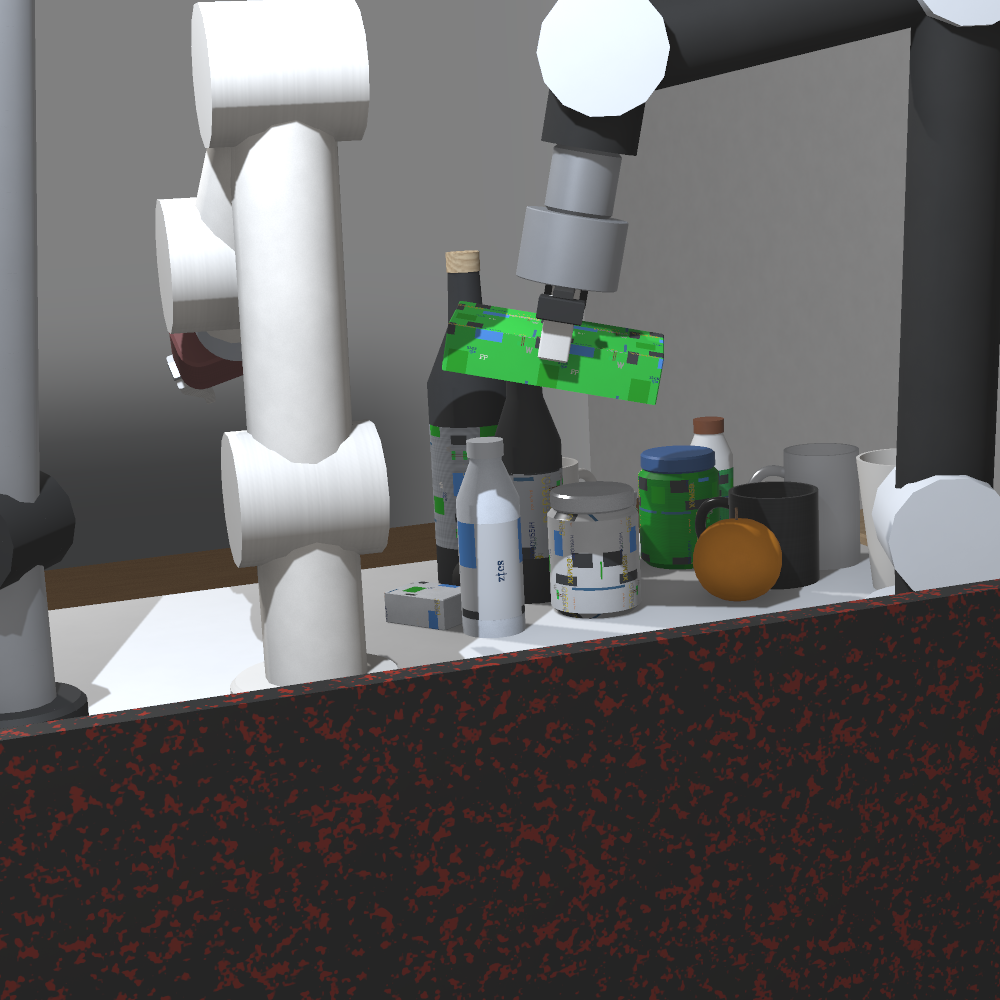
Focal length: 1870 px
Operator: I'd like the distance from the camera to the jar at (674, 502). I need it in m. Leave out the unit.
Robot: 1.7
